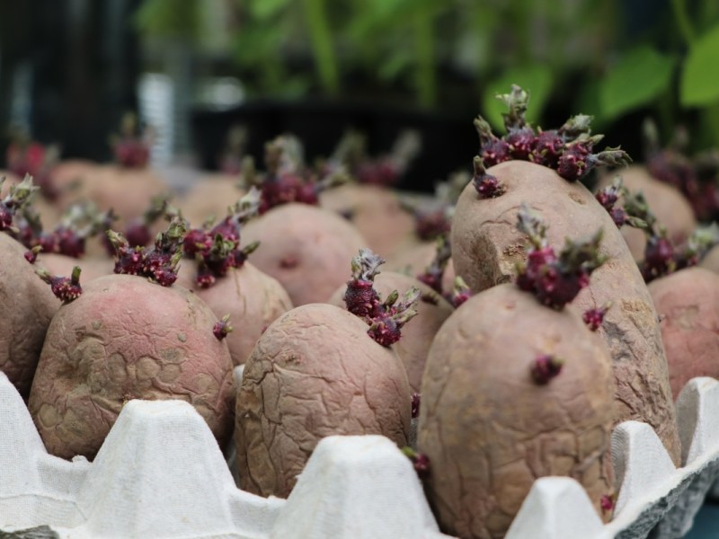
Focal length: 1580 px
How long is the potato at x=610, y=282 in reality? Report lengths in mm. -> approximately 85 millimeters
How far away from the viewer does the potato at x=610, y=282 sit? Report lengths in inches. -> approximately 15.2 inches
